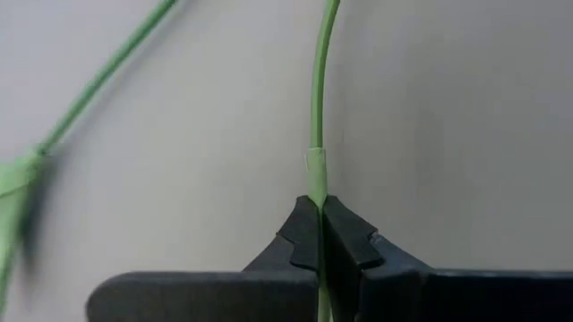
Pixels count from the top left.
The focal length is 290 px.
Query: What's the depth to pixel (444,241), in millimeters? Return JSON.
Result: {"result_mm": 124}
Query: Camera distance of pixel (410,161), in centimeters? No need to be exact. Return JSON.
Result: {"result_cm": 12}
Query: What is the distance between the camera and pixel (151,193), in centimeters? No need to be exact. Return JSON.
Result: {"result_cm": 15}
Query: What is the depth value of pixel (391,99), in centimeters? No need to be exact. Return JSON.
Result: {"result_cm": 12}
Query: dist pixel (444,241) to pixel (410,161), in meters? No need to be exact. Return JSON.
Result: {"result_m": 0.04}
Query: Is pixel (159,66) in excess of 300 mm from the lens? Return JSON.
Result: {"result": false}
